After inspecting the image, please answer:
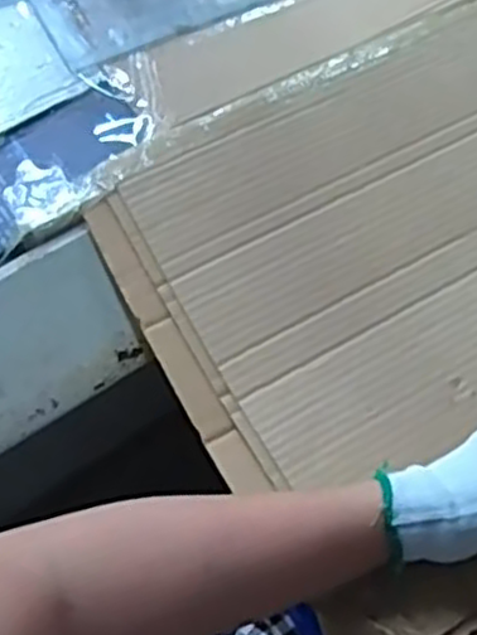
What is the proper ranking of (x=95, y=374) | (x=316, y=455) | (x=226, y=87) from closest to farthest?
(x=316, y=455) → (x=95, y=374) → (x=226, y=87)

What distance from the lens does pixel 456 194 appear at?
0.602 meters

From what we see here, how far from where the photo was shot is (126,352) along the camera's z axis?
578mm

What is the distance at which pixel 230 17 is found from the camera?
67.0 centimetres

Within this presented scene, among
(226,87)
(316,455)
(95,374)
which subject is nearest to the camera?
(316,455)

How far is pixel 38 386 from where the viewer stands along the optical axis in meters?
0.562

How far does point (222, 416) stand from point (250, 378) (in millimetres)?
30

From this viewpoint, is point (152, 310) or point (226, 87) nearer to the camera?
point (152, 310)

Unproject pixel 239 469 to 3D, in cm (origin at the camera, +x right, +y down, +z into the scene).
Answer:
(0.0, 9.1, 51.9)

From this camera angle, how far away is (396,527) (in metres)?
0.438

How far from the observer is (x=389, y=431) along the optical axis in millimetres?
526

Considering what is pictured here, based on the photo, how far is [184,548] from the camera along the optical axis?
0.401 metres

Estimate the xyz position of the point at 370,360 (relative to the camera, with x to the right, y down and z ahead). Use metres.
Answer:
(0.085, 0.027, 0.549)

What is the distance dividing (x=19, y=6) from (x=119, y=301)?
28.2cm

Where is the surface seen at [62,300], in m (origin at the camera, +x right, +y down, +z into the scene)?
(-0.119, -0.012, 0.569)

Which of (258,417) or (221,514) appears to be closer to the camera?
(221,514)

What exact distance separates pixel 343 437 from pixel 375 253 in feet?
0.442

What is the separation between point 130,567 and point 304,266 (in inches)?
10.04

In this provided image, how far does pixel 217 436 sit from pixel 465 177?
262 mm

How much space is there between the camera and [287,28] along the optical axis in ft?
2.207

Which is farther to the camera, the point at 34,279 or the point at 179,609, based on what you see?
the point at 34,279

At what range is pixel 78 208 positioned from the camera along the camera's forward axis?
57.1 cm

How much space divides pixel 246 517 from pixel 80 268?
23.0 cm
